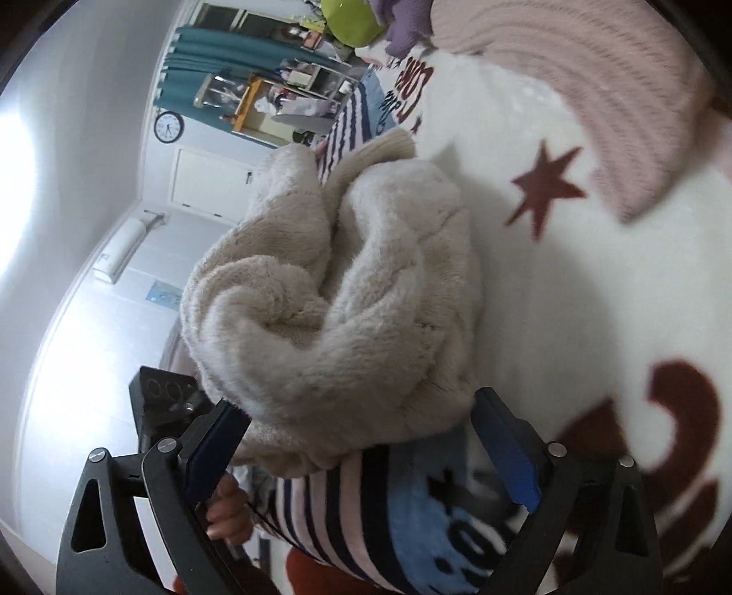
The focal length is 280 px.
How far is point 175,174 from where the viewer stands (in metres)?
2.725

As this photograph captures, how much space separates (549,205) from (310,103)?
1.940 metres

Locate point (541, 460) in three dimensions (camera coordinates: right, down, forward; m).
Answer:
(0.054, 0.044, 0.061)

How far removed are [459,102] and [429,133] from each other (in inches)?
1.90

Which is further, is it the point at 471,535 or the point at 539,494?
the point at 471,535

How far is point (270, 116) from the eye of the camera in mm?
2281

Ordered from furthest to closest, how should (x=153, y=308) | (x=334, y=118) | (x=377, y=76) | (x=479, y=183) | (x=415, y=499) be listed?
1. (x=153, y=308)
2. (x=334, y=118)
3. (x=377, y=76)
4. (x=479, y=183)
5. (x=415, y=499)

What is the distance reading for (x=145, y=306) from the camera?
229.0 centimetres

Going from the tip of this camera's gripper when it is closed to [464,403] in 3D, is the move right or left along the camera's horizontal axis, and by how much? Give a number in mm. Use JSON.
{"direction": "right", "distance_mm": 42}

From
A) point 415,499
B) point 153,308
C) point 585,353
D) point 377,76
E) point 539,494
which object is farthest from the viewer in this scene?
point 153,308

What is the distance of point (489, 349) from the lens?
124mm

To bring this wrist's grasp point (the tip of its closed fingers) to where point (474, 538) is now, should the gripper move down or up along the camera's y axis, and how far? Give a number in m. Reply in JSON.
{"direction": "down", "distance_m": 0.066}

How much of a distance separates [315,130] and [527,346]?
78.67 inches

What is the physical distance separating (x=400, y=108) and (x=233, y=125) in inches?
112.45

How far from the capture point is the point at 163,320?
234.1 centimetres

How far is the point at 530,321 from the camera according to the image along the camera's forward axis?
0.351 ft

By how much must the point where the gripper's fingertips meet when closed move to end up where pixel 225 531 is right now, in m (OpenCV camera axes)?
(-0.108, 0.139, 0.023)

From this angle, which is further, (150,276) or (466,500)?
(150,276)

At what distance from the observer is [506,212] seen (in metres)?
0.133

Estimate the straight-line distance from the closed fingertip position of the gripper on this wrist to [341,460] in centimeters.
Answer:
11.4

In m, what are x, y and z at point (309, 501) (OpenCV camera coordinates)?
(-0.051, 0.192, 0.231)

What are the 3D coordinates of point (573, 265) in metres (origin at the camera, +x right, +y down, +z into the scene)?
(0.089, -0.019, 0.092)

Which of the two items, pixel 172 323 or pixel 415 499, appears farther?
pixel 172 323

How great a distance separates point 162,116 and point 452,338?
12.474 feet

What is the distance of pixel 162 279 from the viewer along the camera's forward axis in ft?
8.346

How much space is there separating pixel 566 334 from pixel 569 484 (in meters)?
0.060

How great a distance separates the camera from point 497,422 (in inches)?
3.29
